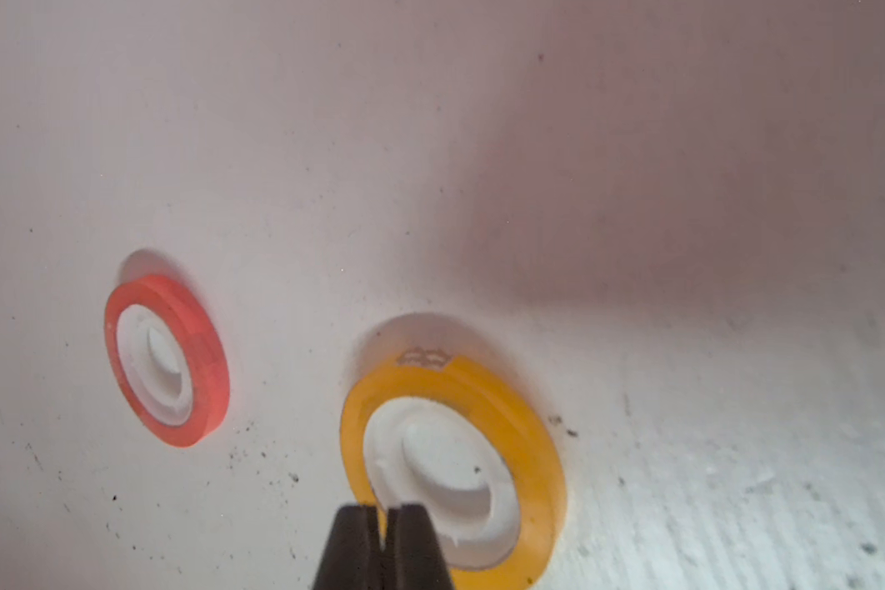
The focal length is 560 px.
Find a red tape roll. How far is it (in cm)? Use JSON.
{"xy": [189, 371], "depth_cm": 17.8}
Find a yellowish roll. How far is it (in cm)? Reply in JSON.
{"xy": [439, 377], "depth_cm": 12.3}
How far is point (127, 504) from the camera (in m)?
0.239
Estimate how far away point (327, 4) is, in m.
0.124
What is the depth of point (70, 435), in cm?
25.6
